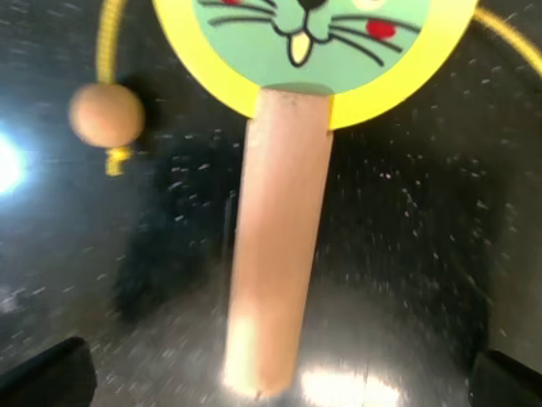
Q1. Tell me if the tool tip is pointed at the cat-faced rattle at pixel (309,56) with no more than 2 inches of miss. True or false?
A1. False

